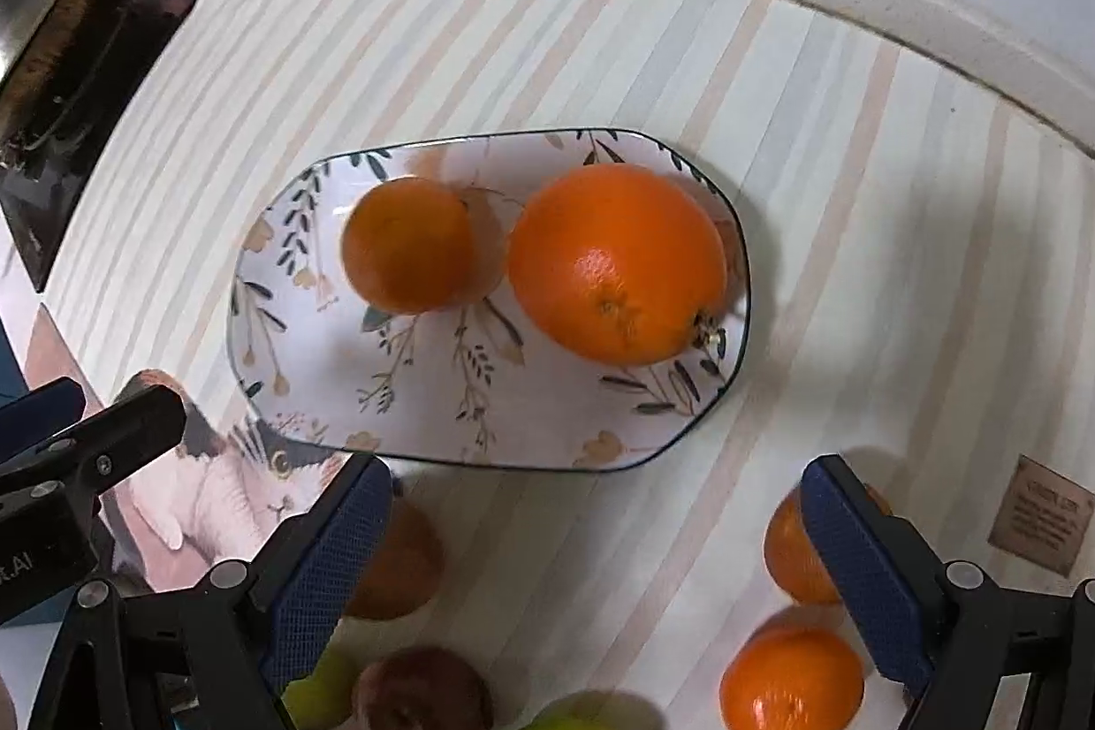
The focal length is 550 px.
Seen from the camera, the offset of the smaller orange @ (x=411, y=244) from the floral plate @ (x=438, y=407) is 0.4 centimeters to the left, 7.5 centimeters up and 2.9 centimeters back.
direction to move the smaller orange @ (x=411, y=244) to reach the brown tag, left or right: right
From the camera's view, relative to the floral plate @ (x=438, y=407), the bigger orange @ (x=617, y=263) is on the right.
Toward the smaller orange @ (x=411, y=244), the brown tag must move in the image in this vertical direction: up.
